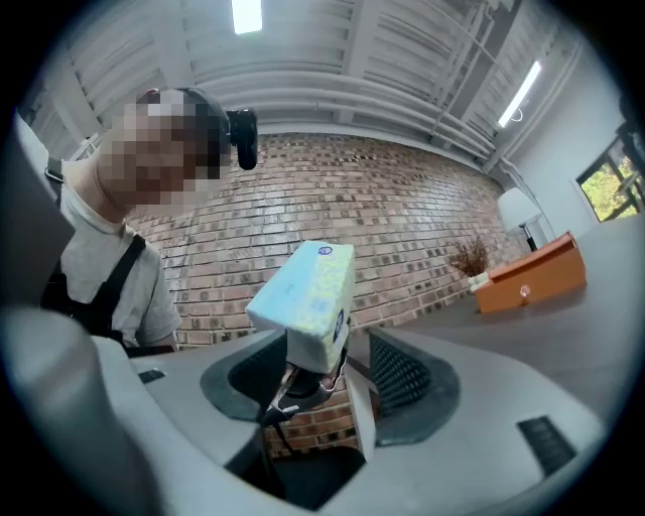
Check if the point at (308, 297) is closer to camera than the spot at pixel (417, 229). Yes.
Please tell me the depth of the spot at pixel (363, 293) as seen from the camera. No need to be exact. 62 centimeters.
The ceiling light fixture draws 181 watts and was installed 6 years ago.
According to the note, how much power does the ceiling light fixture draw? 181 watts
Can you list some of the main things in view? person, brick wall, blue-and-yellow package, orange box, window
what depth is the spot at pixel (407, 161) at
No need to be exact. 118 centimeters.
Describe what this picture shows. A fisheye view shows a gripper near a pale blue and yellow package, with a person on the left and a brick wall behind.
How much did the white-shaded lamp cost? The photo doesn't show its price.
